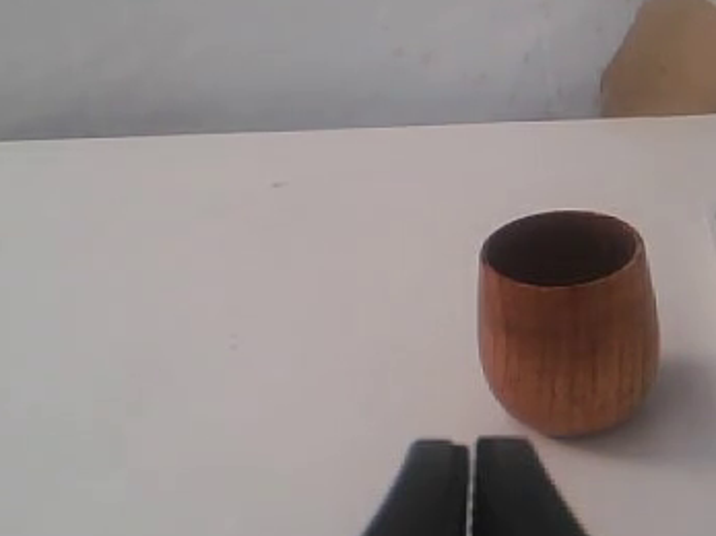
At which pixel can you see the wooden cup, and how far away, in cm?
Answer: (568, 322), 39 cm
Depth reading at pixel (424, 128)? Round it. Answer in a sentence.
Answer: From the look of it, pixel (424, 128) is 76 cm from the camera.
